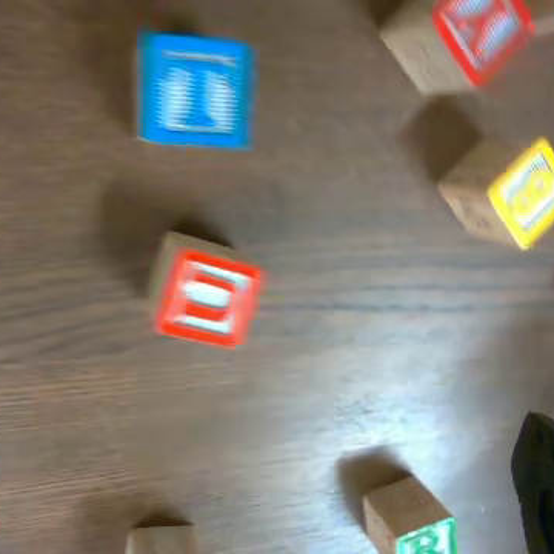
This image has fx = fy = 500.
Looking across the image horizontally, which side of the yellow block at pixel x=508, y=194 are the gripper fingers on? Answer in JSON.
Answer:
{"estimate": "left"}
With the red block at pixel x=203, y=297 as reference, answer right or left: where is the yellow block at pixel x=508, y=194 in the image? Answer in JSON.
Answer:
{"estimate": "right"}
